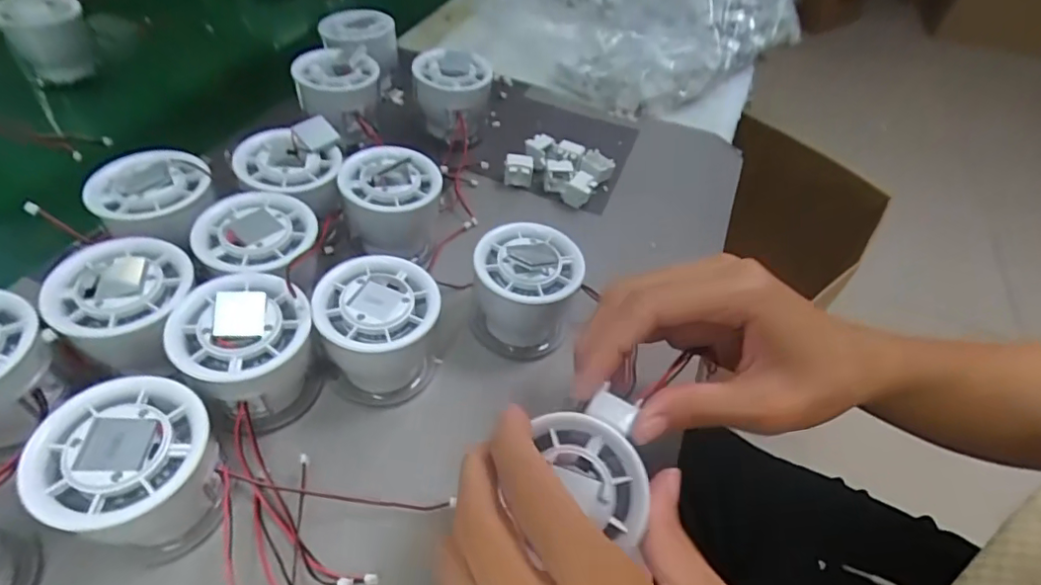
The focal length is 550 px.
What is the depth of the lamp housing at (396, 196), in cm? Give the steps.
Edges: (390, 145), (391, 255)
Real size ≈ 6.7 cm
Size in the image = sqrt((391 - 390)^2 + (255 - 145)^2) = 110 px
Distance from the camera = focal length * real size / size in the image = 550 * 6.7 / 110 = 33.5 cm
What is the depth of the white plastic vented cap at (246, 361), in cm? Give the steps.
Edges: (163, 345), (312, 345)
Real size ≈ 7.0 cm
Size in the image = 312 - 163 = 149 px
Distance from the camera = focal length * real size / size in the image = 550 * 7.0 / 149 = 25.8 cm
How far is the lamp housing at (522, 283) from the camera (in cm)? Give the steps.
Edges: (527, 222), (527, 360)
Real size ≈ 7.6 cm
Size in the image = 360 - 222 = 138 px
Distance from the camera = focal length * real size / size in the image = 550 * 7.6 / 138 = 30.3 cm
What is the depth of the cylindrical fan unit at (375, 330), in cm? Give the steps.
Edges: (375, 254), (375, 405)
Real size ≈ 7.6 cm
Size in the image = 405 - 254 = 151 px
Distance from the camera = focal length * real size / size in the image = 550 * 7.6 / 151 = 27.7 cm
